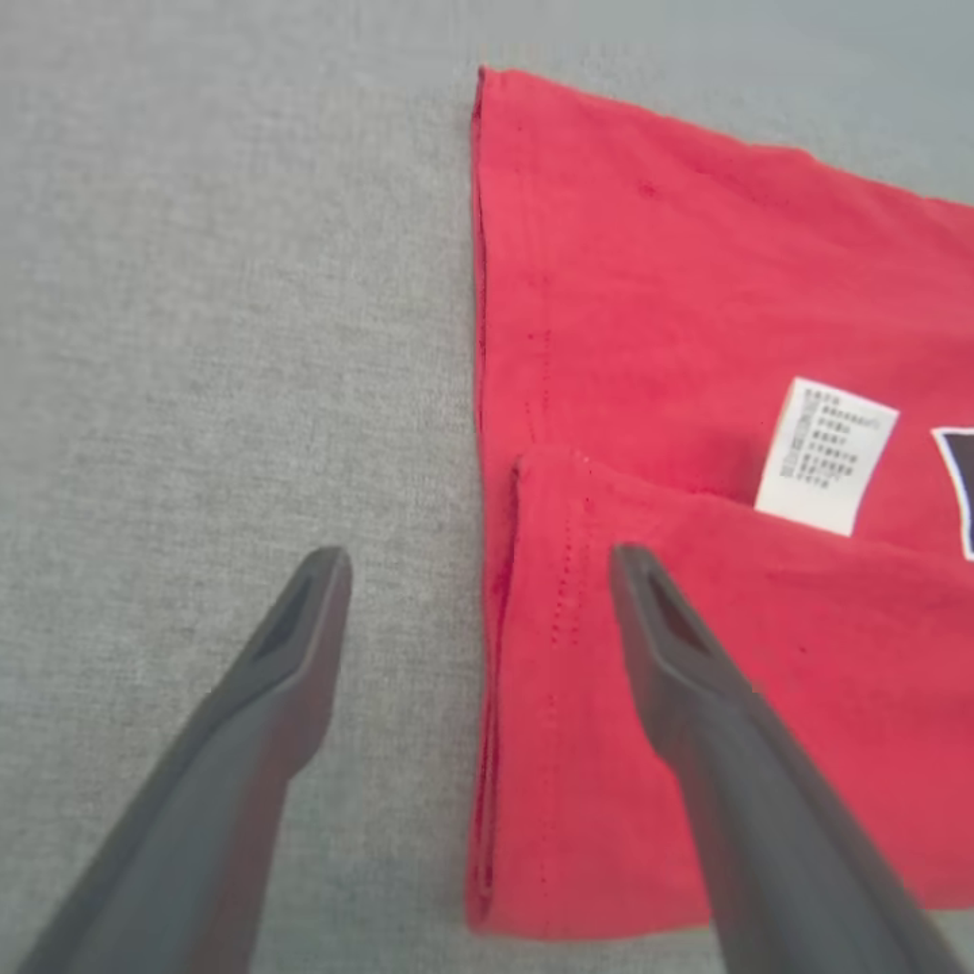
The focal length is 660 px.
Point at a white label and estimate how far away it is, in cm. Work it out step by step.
Pixel: (824, 453)
Edges: (803, 522), (847, 391)
Span in the image = sqrt((847 - 803)^2 + (522 - 391)^2) = 138 px
True span ≈ 3.2 cm
Distance from the camera = focal length * true span / span in the image = 660 * 3.2 / 138 = 15.3 cm
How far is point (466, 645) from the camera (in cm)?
14.6
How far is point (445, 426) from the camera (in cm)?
16.5
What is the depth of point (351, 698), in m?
0.137
